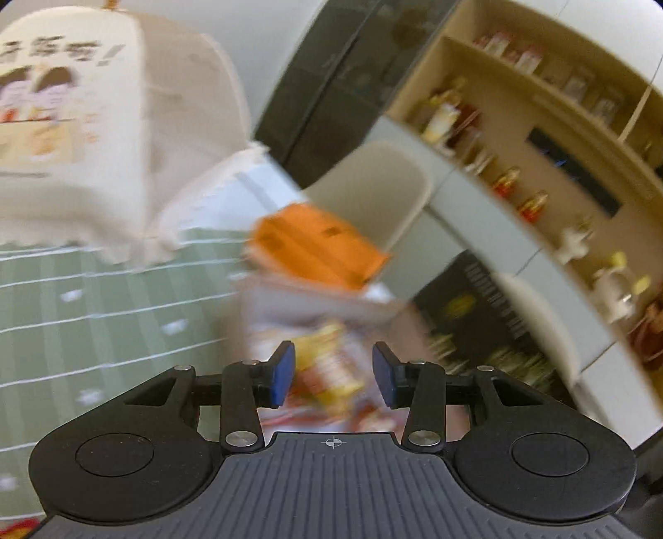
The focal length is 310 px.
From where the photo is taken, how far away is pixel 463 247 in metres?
1.044

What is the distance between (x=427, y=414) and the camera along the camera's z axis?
0.233 feet

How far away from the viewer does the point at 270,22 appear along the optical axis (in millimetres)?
1314

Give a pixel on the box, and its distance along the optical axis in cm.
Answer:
(315, 299), 29.7 cm

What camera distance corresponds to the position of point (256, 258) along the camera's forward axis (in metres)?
0.356

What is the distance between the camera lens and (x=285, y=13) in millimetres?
1305

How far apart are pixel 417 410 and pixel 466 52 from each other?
1.434 m

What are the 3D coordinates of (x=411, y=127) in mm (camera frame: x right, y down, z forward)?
(322, -598, 1144)

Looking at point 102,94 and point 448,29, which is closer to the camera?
point 102,94

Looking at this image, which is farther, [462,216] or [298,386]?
[462,216]

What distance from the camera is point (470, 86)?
3.732 ft

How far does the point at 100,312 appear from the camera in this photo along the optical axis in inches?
8.45

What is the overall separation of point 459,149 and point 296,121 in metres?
0.921

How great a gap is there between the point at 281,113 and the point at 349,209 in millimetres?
969

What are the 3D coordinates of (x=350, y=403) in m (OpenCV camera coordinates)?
(0.016, 0.116, 0.259)

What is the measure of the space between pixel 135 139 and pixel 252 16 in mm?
1639

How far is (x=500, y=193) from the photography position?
1107 mm

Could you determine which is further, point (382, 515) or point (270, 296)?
point (270, 296)
